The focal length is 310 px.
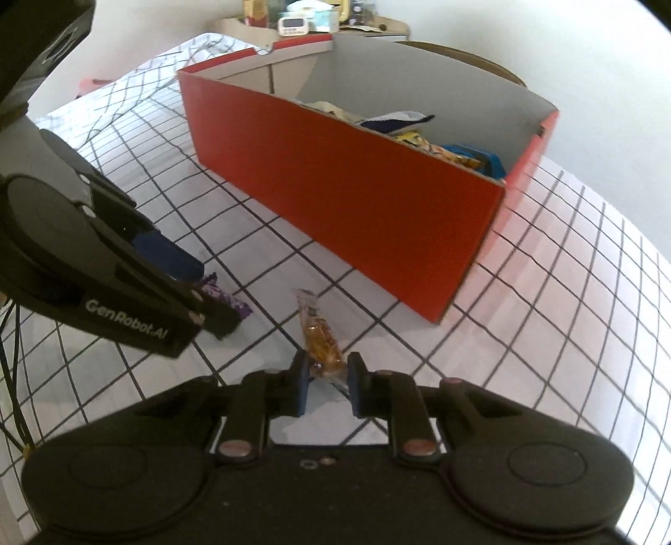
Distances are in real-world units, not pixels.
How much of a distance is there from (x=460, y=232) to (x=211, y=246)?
177 mm

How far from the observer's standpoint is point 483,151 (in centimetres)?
25.1

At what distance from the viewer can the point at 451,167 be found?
10.8cm

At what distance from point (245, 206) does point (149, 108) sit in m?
0.384

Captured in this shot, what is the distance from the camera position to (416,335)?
0.616ft

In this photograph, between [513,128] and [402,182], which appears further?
[513,128]

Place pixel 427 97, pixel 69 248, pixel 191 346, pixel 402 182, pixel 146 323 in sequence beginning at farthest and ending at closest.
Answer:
pixel 427 97
pixel 191 346
pixel 402 182
pixel 146 323
pixel 69 248

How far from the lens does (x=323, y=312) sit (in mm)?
196

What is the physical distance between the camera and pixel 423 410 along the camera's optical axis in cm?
7.2

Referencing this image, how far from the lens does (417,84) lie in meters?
0.279

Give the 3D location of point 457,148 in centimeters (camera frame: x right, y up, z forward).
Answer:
(11.9, 12.8, 25.3)

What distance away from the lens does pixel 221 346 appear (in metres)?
0.180

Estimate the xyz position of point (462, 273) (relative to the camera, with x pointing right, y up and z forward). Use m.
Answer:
(0.067, 0.006, 0.146)

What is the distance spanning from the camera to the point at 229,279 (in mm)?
209

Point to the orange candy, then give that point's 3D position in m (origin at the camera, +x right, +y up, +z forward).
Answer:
(321,342), at (-0.004, -0.027, 0.148)

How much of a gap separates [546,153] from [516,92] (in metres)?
0.863

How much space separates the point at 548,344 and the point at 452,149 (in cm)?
18.7

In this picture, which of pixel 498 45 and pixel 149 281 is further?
pixel 498 45
